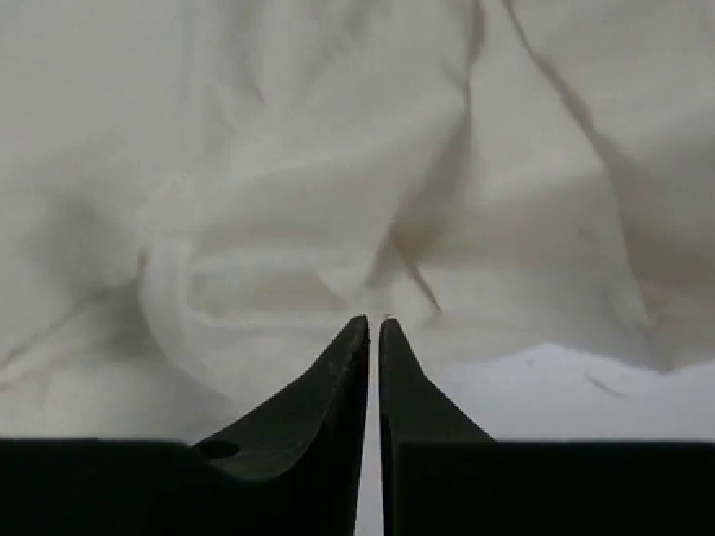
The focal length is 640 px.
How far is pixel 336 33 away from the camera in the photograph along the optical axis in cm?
22.9

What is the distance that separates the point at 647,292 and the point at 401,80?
0.354 ft

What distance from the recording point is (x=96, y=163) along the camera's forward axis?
1.087 feet

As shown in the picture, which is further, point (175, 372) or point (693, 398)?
point (175, 372)

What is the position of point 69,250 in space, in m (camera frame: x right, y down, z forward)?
(-0.166, -0.011, 0.378)

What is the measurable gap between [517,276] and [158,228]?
18.7cm

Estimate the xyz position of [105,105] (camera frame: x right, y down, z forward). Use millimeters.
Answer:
(-120, -78, 310)

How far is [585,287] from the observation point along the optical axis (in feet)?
0.66

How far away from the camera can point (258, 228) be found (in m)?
0.26

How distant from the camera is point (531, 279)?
0.21 metres

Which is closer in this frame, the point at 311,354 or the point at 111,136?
the point at 311,354

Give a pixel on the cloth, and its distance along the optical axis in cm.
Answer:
(354, 108), 23.6 cm

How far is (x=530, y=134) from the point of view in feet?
0.67

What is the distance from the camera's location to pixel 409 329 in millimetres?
234

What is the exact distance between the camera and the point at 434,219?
230 millimetres

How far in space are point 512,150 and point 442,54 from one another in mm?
40

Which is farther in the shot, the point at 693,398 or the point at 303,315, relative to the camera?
the point at 303,315

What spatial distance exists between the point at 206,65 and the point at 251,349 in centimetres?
12.4
